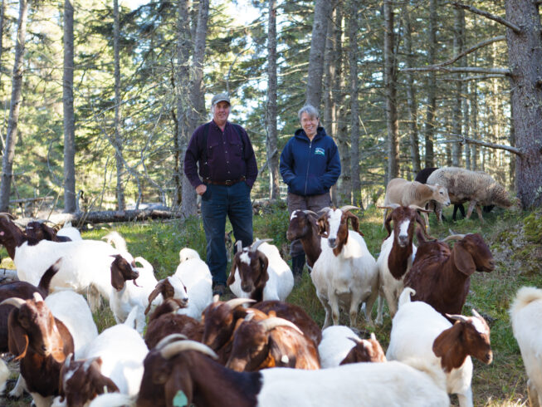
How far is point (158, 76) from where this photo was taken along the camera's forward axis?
12920 mm

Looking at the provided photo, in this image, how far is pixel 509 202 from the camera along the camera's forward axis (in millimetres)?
13276

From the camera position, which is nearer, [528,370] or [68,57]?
[528,370]

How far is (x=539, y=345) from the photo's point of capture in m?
4.09

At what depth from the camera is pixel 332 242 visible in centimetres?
639

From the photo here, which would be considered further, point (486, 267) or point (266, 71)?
point (266, 71)

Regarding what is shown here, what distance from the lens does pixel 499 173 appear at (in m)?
31.7

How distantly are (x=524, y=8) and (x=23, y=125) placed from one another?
83.8 feet

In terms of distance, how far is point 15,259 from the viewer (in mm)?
7582

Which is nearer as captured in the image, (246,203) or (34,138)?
(246,203)

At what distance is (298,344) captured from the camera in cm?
381

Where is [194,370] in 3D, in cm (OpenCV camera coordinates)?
(-38, 83, 258)

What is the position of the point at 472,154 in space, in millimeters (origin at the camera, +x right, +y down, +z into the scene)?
(13093, -3154, 34365)

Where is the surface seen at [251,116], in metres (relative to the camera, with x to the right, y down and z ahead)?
(-1.11, -4.81, 29.06)

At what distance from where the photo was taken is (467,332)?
394 cm

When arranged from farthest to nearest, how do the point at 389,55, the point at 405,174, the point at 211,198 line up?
the point at 405,174
the point at 389,55
the point at 211,198

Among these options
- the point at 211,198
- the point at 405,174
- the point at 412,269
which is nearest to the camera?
the point at 412,269

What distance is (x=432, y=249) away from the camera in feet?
20.3

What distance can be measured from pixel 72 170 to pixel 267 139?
7955 mm

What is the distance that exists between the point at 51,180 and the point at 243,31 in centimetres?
1604

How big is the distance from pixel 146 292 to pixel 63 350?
252 centimetres

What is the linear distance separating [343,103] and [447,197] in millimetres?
12574

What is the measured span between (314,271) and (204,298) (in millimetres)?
1538
